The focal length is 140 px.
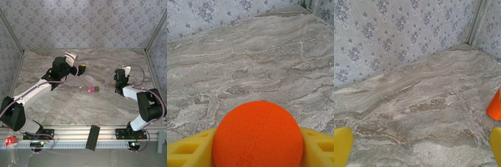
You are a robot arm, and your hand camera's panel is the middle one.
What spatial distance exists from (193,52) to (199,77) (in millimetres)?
86

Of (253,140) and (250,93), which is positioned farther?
(250,93)

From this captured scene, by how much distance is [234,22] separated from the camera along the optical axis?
381 millimetres

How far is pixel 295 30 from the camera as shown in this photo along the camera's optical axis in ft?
1.058

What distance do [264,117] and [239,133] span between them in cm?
1.7

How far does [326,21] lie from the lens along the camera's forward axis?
0.405 meters

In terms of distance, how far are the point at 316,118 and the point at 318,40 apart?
18.5 cm

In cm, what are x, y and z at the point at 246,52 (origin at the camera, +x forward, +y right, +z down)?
(29.5, -0.8, -6.7)

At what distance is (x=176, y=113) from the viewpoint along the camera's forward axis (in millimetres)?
225

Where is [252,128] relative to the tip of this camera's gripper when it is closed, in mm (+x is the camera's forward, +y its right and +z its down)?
(-17, -4, -10)

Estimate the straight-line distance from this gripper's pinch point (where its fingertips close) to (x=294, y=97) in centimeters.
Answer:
13.8

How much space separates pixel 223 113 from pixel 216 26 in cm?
28.8

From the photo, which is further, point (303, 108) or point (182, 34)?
point (182, 34)

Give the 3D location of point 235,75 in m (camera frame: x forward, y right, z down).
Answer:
(0.258, -0.028, -0.015)

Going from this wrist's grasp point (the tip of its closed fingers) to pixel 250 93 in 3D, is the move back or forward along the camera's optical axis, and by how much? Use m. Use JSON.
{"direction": "forward", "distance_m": 0.136}

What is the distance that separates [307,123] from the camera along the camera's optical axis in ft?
0.610

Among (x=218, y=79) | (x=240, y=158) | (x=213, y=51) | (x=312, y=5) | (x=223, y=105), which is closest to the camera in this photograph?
(x=240, y=158)

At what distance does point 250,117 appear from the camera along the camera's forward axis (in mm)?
81

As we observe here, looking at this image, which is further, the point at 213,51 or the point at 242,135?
the point at 213,51

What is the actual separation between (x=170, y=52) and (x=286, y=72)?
0.898ft

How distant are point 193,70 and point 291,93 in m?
0.199

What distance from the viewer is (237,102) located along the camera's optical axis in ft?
0.727

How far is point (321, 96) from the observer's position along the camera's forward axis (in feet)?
0.681

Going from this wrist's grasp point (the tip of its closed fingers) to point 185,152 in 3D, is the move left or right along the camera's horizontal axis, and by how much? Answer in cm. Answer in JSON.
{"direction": "left", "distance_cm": 4.0}

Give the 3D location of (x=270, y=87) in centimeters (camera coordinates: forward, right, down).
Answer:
(23.2, 3.4, 0.6)

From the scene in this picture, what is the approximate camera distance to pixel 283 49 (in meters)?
0.284

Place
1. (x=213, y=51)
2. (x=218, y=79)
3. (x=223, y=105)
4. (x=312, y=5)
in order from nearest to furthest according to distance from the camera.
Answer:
(x=223, y=105), (x=218, y=79), (x=213, y=51), (x=312, y=5)
